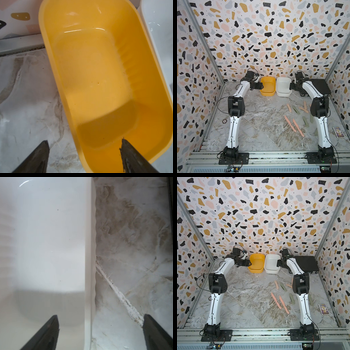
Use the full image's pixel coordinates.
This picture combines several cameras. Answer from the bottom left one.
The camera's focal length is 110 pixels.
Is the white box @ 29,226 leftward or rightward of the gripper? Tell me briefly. Left for the white box @ 29,226.
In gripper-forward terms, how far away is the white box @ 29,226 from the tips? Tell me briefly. Around 0.119 metres forward.
